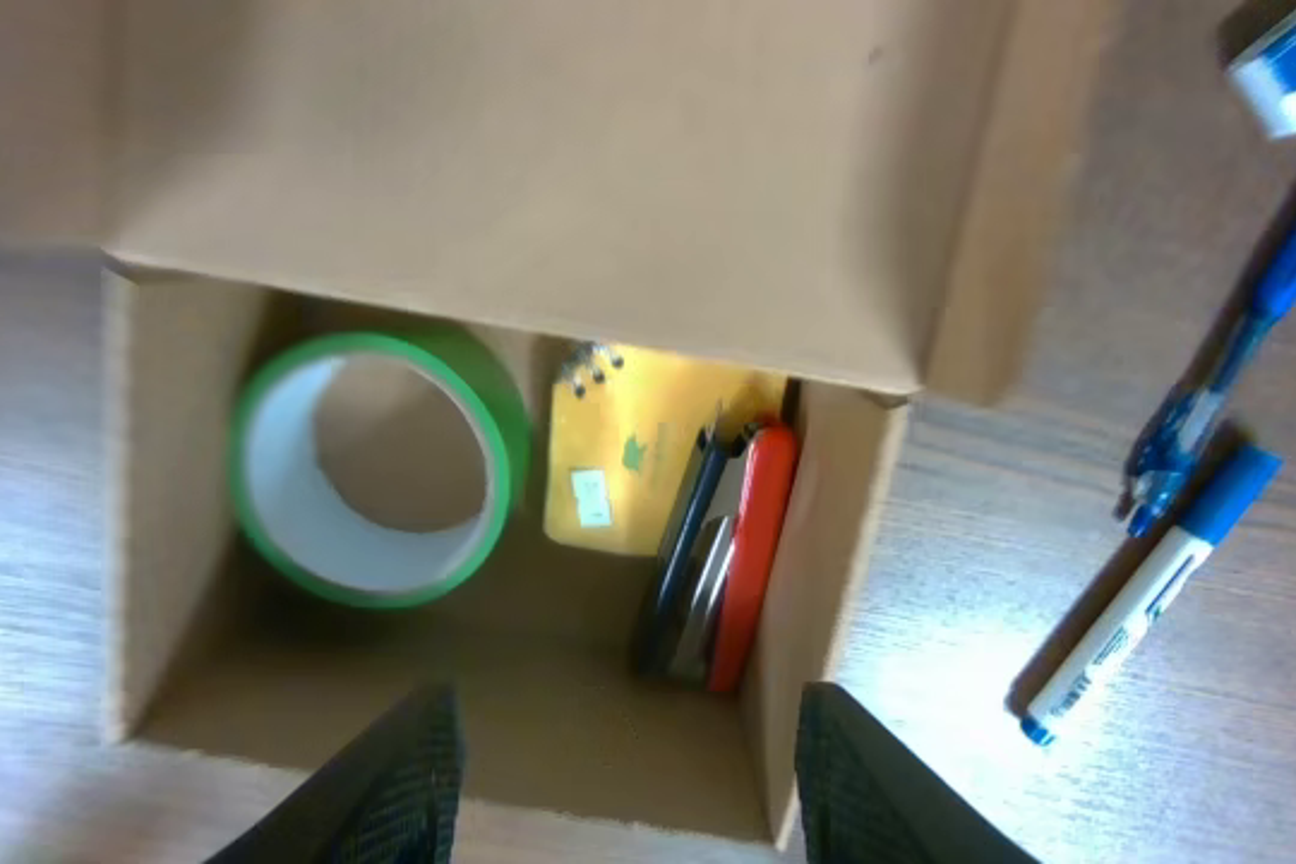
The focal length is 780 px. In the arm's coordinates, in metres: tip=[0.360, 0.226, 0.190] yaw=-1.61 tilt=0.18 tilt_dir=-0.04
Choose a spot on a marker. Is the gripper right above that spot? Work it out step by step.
Marker: at (1249, 469)
Going straight down, the gripper lands at: (634, 405)
Offset right in the picture ≈ 0.225 m
Offset up in the picture ≈ -0.024 m
Picture right, in the arm's axes = (cos(yaw), sin(yaw)) = (cos(-1.61), sin(-1.61)) = (-0.039, -0.999)
Picture up, in the arm's axes = (-sin(yaw), cos(yaw)) = (0.999, -0.039)
Move = offset right · picture right + offset up · picture up = 0.225 · (-0.039, -0.999) + (-0.024) · (0.999, -0.039) = (-0.033, -0.224) m
New position = tip + move = (0.360, 0.226) + (-0.033, -0.224) = (0.327, 0.002) m
Length of the move = √((-0.033)² + (-0.224)²) = 0.226 m
Lined up (within 0.02 m)? 0.226 ≥ 0.02, so no
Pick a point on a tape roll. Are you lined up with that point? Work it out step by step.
Tape roll: at (368, 565)
Going straight down, the gripper lands at: (634, 405)
Offset right in the picture ≈ -0.092 m
Offset up in the picture ≈ -0.054 m
Picture right, in the arm's axes = (cos(yaw), sin(yaw)) = (cos(-1.61), sin(-1.61)) = (-0.039, -0.999)
Picture up, in the arm's axes = (-sin(yaw), cos(yaw)) = (0.999, -0.039)
Move = offset right · picture right + offset up · picture up = -0.092 · (-0.039, -0.999) + (-0.054) · (0.999, -0.039) = (-0.050, 0.094) m
New position = tip + move = (0.360, 0.226) + (-0.050, 0.094) = (0.310, 0.320) m
Length of the move = √((-0.050)² + 0.094²) = 0.106 m
Lined up (within 0.02 m)? 0.106 ≥ 0.02, so no
